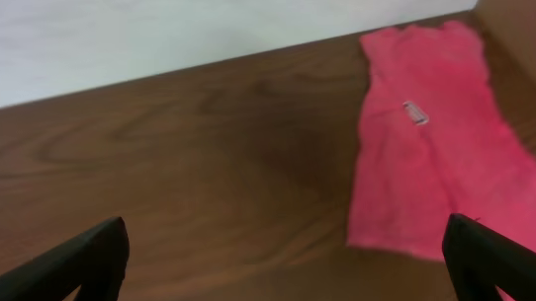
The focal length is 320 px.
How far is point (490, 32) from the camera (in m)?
0.601
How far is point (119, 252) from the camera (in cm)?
9.1
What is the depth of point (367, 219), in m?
0.413
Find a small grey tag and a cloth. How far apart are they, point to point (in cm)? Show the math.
Small grey tag: pixel (418, 115), depth ≈ 49.6 cm
Cloth: pixel (442, 166), depth ≈ 45.2 cm
Gap across the image ≈ 7.4 cm
Depth gap = 49.6 - 45.2 = 4.4 cm
Straight-line distance = sqrt(gap across the image^2 + depth gap^2) = sqrt(7.4^2 + 4.4^2) = 8.6 cm
